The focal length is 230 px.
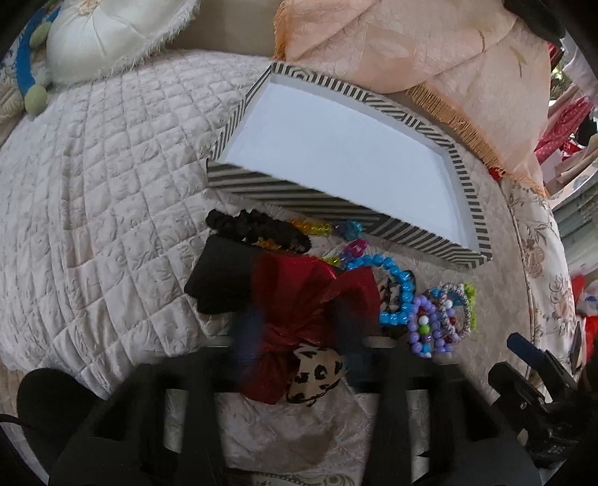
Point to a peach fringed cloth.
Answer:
(411, 49)

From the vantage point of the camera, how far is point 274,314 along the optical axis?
106 mm

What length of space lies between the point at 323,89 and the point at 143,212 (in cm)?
28.9

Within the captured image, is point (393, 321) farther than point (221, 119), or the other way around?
point (221, 119)

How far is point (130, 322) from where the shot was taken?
0.405 feet

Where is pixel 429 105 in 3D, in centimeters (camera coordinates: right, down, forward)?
(28.0, -29.3, 35.9)

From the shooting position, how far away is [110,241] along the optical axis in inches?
5.53

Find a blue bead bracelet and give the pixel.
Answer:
[402, 295]

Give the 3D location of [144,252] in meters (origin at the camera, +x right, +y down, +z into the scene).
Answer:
(-0.113, 0.006, 0.146)

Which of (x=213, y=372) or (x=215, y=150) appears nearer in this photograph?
(x=213, y=372)

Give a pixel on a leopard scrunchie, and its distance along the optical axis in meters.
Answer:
(318,374), 0.104 meters

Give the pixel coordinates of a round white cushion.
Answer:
[111, 33]

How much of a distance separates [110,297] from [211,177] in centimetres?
12.3

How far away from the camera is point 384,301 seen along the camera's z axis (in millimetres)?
157

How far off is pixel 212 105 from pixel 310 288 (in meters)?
0.257

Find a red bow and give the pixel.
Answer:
(299,295)

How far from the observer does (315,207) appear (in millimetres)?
184

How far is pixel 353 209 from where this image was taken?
0.177 m

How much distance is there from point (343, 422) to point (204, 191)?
220mm

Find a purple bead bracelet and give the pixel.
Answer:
[422, 329]

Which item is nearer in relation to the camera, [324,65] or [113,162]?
[113,162]

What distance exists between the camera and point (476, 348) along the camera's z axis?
19.1 centimetres

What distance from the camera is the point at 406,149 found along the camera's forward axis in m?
0.298
